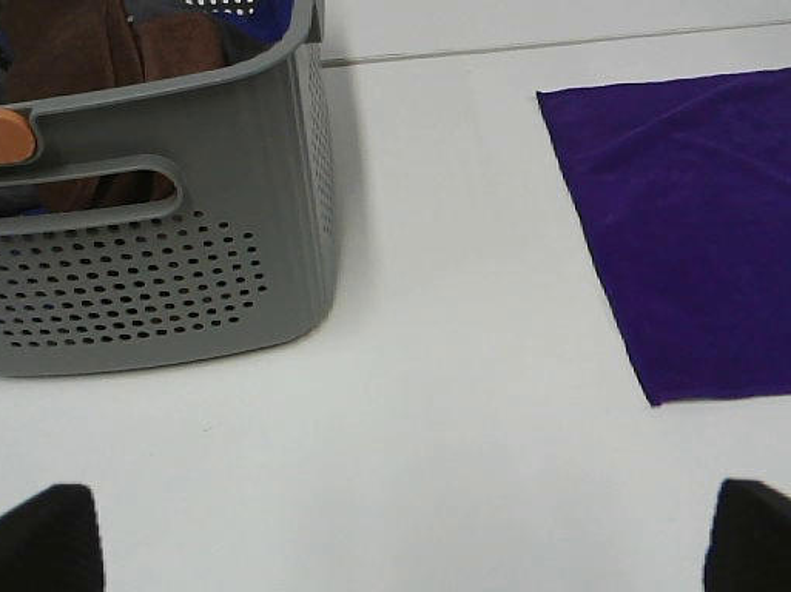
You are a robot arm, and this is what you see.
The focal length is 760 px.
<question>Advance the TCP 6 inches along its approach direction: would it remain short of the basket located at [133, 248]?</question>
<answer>yep</answer>
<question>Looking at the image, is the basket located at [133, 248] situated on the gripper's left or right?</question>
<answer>left</answer>
